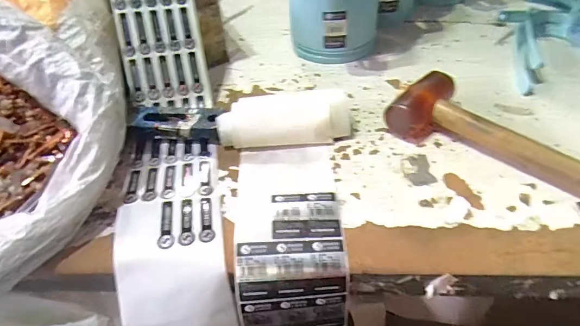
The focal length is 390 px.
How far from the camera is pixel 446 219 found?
372mm

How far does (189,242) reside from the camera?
368 millimetres

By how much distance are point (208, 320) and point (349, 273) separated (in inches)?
5.44

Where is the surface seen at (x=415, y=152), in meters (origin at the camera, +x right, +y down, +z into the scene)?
(0.143, -0.012, 0.443)

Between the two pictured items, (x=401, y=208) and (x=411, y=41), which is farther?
(x=411, y=41)

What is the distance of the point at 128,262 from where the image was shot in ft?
1.17

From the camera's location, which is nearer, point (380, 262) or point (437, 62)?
point (380, 262)

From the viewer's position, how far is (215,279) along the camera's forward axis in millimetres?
360

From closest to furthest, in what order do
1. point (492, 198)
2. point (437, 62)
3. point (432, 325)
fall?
point (492, 198) < point (437, 62) < point (432, 325)

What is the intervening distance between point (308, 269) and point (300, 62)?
354 millimetres

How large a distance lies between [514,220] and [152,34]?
474 millimetres

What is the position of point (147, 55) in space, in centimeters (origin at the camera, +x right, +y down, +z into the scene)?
(-18.7, -14.1, 51.1)

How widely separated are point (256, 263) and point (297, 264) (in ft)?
0.12

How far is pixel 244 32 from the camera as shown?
0.69 meters

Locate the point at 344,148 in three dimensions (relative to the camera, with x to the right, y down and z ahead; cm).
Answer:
(6.3, -1.7, 45.4)

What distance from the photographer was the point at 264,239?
36.3cm

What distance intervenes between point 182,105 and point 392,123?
27.4 centimetres

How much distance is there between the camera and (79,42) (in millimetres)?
453

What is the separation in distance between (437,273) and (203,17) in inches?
18.08

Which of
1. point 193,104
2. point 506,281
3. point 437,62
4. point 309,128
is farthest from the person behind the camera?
point 437,62

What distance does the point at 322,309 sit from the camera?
0.37m

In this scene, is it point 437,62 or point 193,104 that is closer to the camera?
point 193,104

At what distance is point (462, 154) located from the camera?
1.427ft
